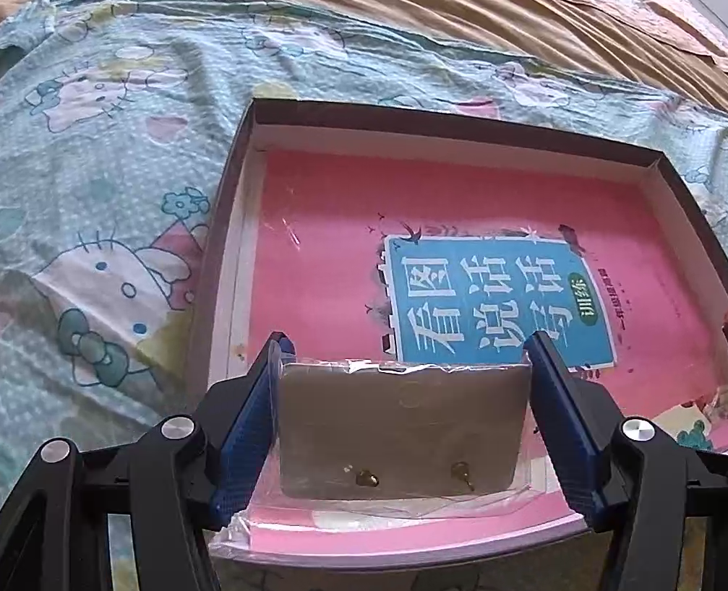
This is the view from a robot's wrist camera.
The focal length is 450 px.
Of the surface at column 411, row 32 and the surface at column 314, row 311, which lies nearer to the camera?

the surface at column 314, row 311

The surface at column 632, row 439 — depth?

about 6.7 centimeters

Straight-line distance, the surface at column 457, row 287 to the surface at column 596, row 217?

about 13.1 centimeters

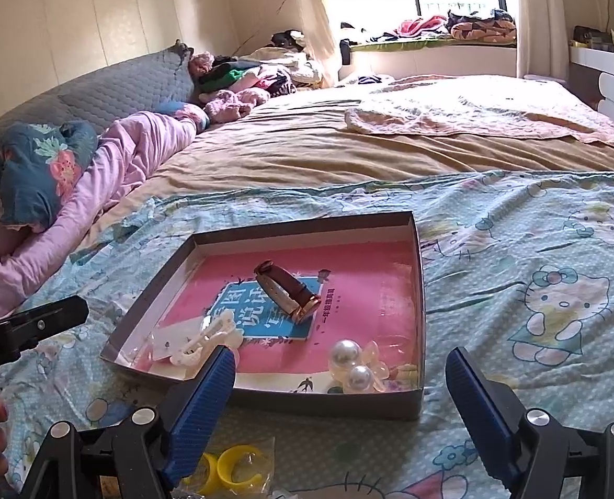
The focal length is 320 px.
Of the surface at column 437, row 457 and the surface at column 542, row 45, which lies nearer to the camera?

the surface at column 437, row 457

The surface at column 466, row 114 — depth?

about 73.4 centimeters

Straight-line distance, the surface at column 466, row 114 to the surface at column 542, row 145?

about 27.7 centimeters

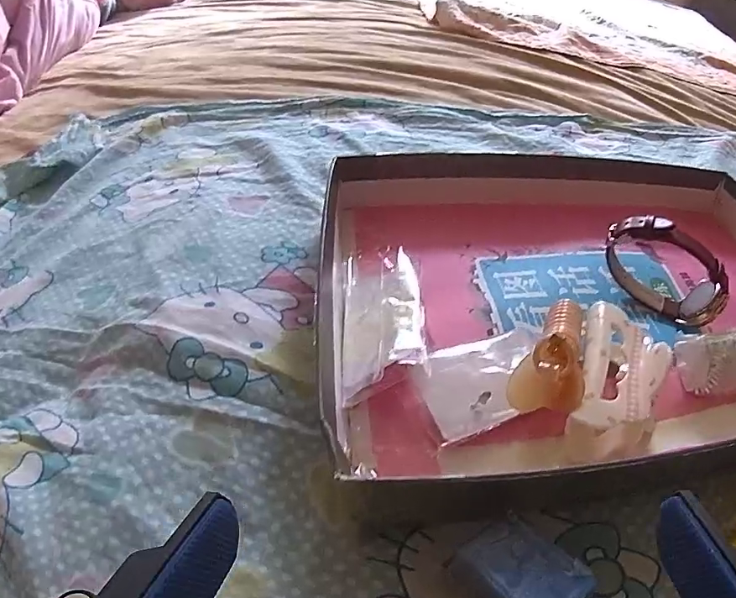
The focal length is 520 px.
Of the surface at column 542, row 66 and the surface at column 464, row 583, which lies nearer to the camera?

the surface at column 464, row 583

The surface at column 38, row 515 — depth?

about 17.1 centimeters

Straight-line distance, the surface at column 464, row 583 to the surface at column 542, row 66?

about 63.5 centimeters

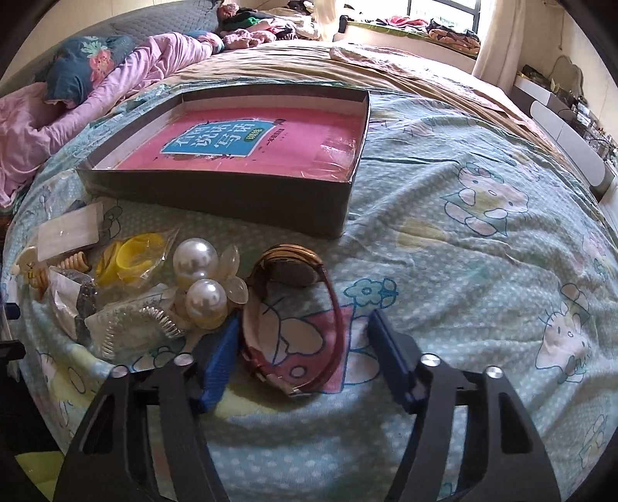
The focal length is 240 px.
Of the surface at column 245, row 406 and the surface at column 138, row 114, which lies nearer to the camera?

the surface at column 245, row 406

The surface at column 238, row 327 — depth?

about 10.4 centimeters

Straight-line distance, the surface at column 377, row 94 to the surface at column 245, row 406?

about 45.7 centimeters

